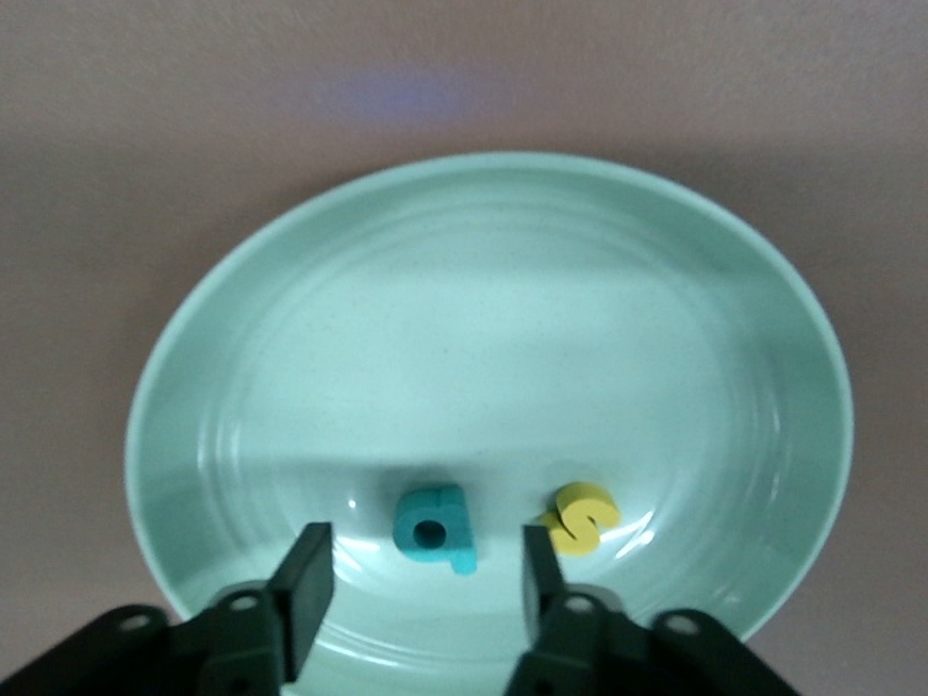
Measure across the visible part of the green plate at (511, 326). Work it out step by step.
True size ~ 18.5 cm
Edges: (129, 502), (836, 341)
Apparent size = sqrt((836 - 129)**2 + (502 - 341)**2) = 725 px
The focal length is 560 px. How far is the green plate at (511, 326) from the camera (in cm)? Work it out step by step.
Distance from the camera = focal length * true size / apparent size = 560 * 18.5 / 725 = 14.3 cm
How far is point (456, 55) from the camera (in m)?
0.13
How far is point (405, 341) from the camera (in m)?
0.16
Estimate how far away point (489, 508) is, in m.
0.18
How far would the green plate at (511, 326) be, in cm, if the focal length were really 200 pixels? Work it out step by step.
Distance from the camera = focal length * true size / apparent size = 200 * 18.5 / 725 = 5.1 cm
